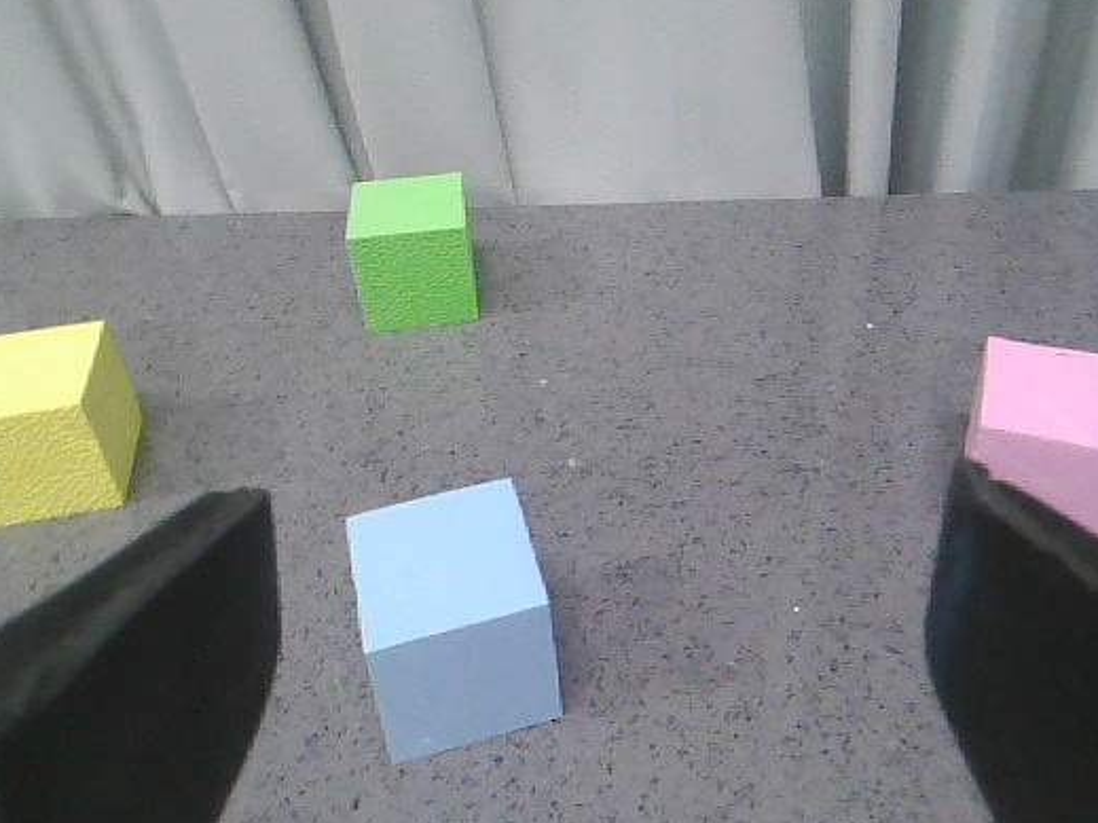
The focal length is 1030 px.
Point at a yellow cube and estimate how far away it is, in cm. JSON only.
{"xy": [39, 424], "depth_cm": 43.0}
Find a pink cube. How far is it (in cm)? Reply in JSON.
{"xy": [1065, 432], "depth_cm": 38.7}
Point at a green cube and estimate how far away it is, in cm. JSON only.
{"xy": [413, 250], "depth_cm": 53.7}
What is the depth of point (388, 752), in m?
0.361
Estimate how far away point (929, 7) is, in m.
0.631
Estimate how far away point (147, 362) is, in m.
0.554
